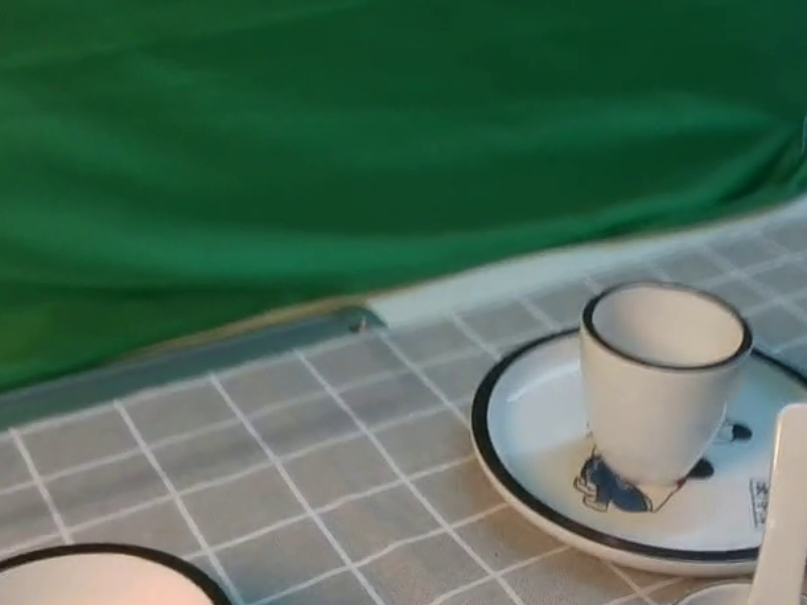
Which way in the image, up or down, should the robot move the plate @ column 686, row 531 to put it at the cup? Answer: up
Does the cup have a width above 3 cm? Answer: yes
